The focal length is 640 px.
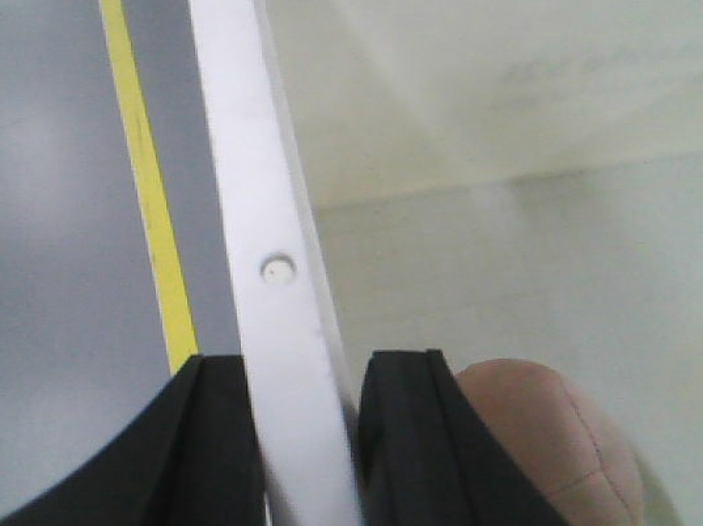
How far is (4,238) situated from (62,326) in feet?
0.58

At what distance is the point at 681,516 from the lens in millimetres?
323

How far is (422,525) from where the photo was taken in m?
0.08

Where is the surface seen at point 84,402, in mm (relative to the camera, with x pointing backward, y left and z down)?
(-969, 402, 210)

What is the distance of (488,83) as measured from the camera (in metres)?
0.31

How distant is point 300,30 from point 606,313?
9.16 inches

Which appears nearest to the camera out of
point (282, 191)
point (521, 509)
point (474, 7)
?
point (521, 509)

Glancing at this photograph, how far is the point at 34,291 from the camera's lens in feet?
3.42

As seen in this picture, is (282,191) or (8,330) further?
(8,330)

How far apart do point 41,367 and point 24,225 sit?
231mm

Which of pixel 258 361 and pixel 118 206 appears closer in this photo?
pixel 258 361

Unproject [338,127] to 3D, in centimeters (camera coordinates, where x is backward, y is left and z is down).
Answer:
(-31.1, 0.6, -6.6)

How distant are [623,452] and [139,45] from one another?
1347 millimetres

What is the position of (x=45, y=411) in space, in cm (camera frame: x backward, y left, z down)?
(-96.1, 45.8, 22.2)

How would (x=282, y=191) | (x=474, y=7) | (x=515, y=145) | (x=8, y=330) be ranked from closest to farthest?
(x=282, y=191) → (x=474, y=7) → (x=515, y=145) → (x=8, y=330)

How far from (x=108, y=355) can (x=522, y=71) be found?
34.89 inches

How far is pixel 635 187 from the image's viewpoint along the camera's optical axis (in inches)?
16.32

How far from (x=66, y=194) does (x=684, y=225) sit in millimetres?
931

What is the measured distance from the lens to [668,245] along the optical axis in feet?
1.30

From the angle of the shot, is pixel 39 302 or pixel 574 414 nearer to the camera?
pixel 574 414

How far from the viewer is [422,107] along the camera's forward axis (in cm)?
31.5

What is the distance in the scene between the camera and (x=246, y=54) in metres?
0.14

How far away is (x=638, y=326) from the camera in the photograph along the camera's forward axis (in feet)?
1.21
